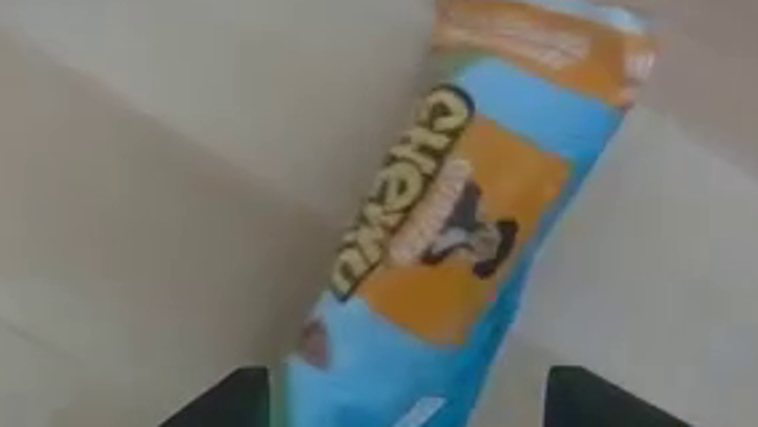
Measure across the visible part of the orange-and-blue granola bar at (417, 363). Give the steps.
Actual size ≈ 2.8 cm
Opposite edges: (309, 318), (481, 390)
Size in the image = √((481 - 309)² + (390 - 318)²) = 186 px
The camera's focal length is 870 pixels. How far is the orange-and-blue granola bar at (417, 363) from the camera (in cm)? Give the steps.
Distance from the camera = focal length × actual size / size in the image = 870 × 2.8 / 186 = 13.1 cm
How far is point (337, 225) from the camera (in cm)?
14.6
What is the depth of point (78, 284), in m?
0.146
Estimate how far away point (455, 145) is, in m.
0.118
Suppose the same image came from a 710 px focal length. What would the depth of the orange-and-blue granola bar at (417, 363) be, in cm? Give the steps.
Distance from the camera = focal length × actual size / size in the image = 710 × 2.8 / 186 = 10.7 cm
